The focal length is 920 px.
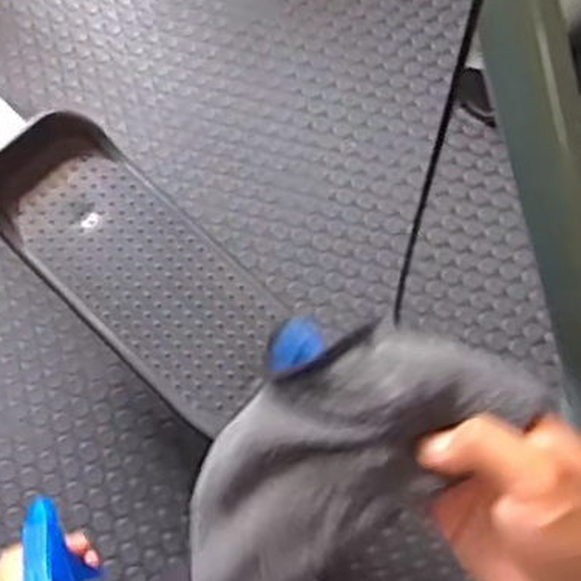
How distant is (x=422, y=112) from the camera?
39.51 inches

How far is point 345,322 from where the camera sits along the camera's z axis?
0.899 meters

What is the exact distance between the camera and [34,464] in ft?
2.681

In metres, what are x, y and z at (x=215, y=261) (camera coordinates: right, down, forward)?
(-0.061, -0.023, 0.748)

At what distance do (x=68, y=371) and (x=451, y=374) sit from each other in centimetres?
52.3

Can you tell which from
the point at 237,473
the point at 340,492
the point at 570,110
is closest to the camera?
the point at 340,492

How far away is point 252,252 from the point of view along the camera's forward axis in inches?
36.68

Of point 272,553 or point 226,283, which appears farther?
point 226,283

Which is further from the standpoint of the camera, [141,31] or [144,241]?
[141,31]

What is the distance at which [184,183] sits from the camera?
950mm

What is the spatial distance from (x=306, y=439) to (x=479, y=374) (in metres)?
0.082

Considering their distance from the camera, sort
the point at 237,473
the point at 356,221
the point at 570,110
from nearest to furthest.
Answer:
the point at 237,473
the point at 570,110
the point at 356,221

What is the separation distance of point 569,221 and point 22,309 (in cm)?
50.1

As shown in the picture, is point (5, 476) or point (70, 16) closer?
point (5, 476)

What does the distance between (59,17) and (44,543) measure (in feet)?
2.332

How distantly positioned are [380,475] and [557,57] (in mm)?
295

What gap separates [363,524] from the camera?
0.414 meters

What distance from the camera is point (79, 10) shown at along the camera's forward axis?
100.7 cm

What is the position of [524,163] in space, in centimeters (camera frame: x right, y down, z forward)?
(14.9, -8.1, 62.2)

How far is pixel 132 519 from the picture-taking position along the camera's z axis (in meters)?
0.812

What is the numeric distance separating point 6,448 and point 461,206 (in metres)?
0.507

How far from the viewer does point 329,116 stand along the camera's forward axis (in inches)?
39.21

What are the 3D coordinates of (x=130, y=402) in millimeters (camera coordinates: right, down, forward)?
(-150, 105, 850)
